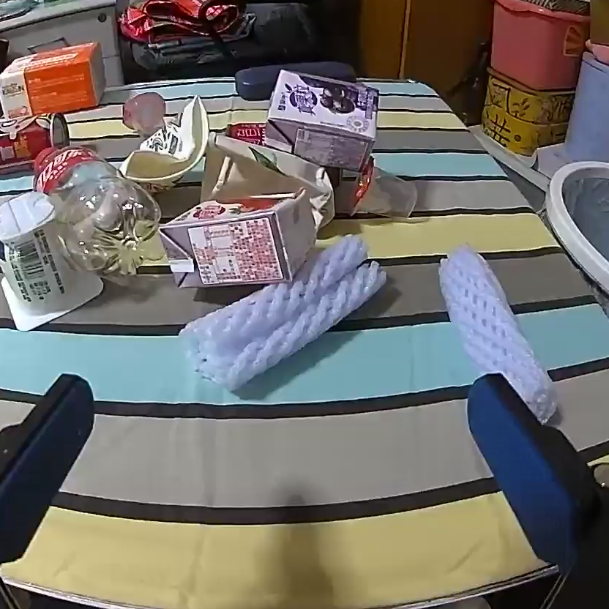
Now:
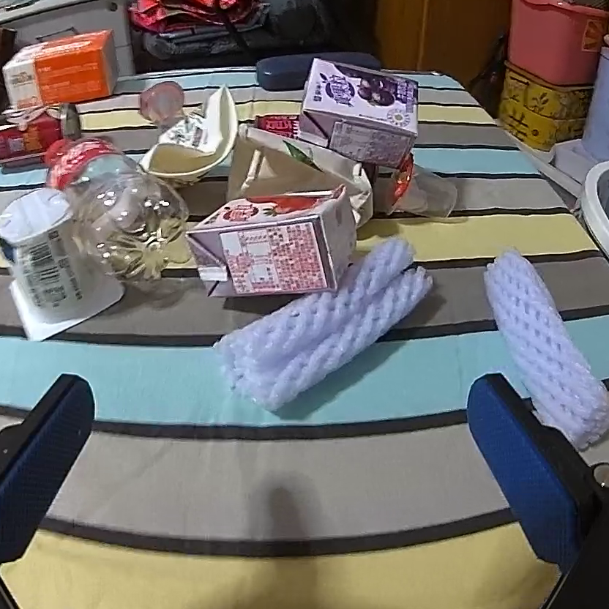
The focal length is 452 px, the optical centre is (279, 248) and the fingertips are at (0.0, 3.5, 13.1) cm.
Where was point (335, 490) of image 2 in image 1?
[292, 464]
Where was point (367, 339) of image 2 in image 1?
[320, 326]
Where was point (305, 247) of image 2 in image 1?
[262, 241]
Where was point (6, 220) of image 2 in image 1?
out of view
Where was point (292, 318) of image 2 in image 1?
[249, 306]
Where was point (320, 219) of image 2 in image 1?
[276, 216]
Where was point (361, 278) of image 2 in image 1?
[315, 271]
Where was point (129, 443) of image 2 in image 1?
[101, 421]
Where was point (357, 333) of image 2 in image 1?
[310, 321]
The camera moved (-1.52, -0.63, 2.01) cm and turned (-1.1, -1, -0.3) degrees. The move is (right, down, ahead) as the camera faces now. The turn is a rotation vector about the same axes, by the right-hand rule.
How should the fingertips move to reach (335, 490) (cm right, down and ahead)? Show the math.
Same point in image 1: (292, 464)
Lens distortion: too large to triangulate
Depth by eye ≈ 15.5 cm
Right of the camera ≈ 2.2 cm
Down from the camera ≈ 9.3 cm
Offset = (right, down, depth) - fingertips = (2.2, 9.3, 15.5) - (0.0, 3.5, 13.1) = (2.2, 5.8, 2.4) cm
Is that point where the fingertips would close? no
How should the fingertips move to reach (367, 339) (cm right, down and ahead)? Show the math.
Same point in image 1: (320, 326)
Lens distortion: small
With the camera's turn undone = (320, 326) rotated by (1.1, 1, 0.3) degrees = (327, 317)
Disparity in x = 327 - 367 = -40 px
Pixels from centre = 327 - 279 = 48 px
Depth = (focal length × move right - pixels from centre × move ahead) / disparity = (452 × (-1.52) - 48 × 2.01) / (-40) = (-687.04 - 96.48) / (-40) = -783.52 / (-40) = 19.6 cm
Right of the camera ≈ 3.9 cm
Down from the camera ≈ 4.1 cm
Offset = (right, down, depth) - fingertips = (3.9, 4.1, 19.6) - (0.0, 3.5, 13.1) = (3.9, 0.6, 6.5) cm
Is that point where the fingertips would close? no
